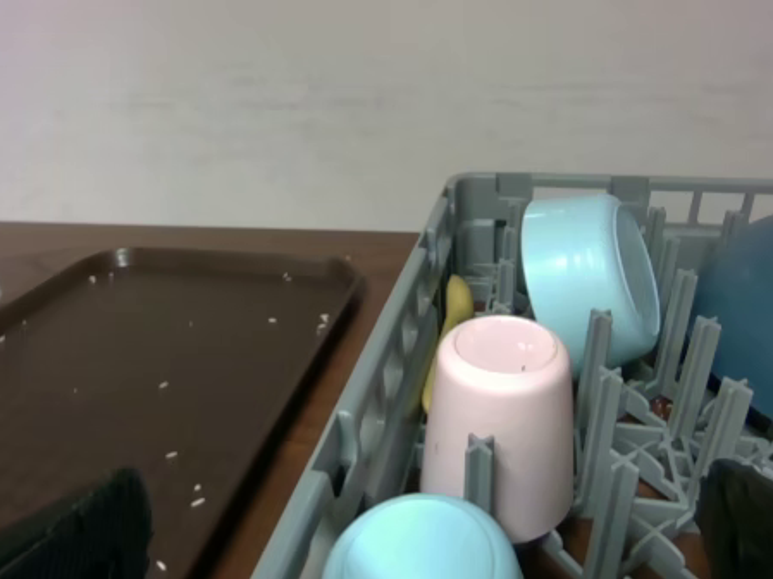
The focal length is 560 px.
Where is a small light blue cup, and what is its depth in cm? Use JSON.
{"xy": [420, 562], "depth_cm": 15.6}
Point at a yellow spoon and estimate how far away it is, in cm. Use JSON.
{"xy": [458, 293], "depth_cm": 42.0}
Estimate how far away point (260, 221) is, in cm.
65.6
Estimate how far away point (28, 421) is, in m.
0.371
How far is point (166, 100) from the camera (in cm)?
60.4
